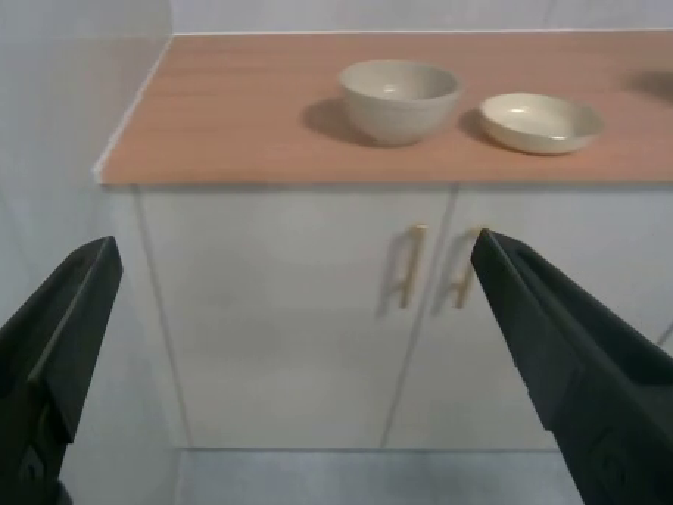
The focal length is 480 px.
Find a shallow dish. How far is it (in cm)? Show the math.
Pixel: (538, 121)
Edges: (480, 123), (601, 123)
Apparent size = 601 − 480 = 121 px
Physical size ≈ 14.6 cm
Depth = focal length × physical size ÷ apparent size = 480 × 14.6 ÷ 121 = 57.9 cm
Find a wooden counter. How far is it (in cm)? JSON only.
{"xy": [234, 102], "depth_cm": 70.1}
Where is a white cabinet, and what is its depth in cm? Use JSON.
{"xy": [295, 308], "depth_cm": 71.5}
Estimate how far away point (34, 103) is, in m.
0.407
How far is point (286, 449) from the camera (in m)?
1.085
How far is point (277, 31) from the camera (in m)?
0.980
